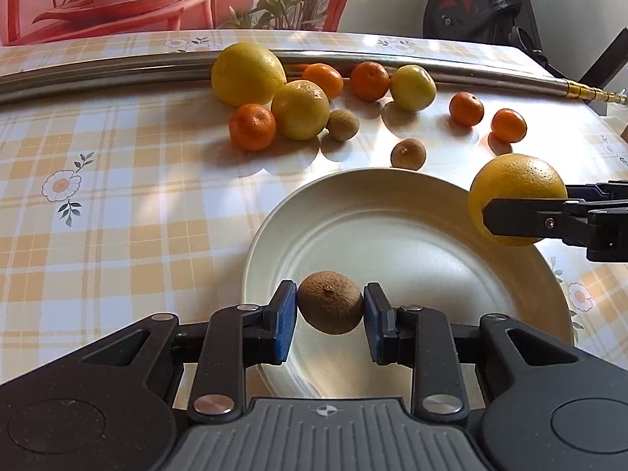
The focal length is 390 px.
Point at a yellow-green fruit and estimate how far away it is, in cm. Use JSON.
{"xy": [413, 87], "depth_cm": 35.1}
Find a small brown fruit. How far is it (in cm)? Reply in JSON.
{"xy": [330, 302], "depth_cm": 14.1}
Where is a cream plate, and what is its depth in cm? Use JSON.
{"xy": [438, 210], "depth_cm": 26.3}
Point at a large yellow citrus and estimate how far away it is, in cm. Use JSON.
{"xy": [247, 73], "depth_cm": 29.3}
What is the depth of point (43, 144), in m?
0.247
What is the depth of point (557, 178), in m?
0.191
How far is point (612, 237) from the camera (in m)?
0.130
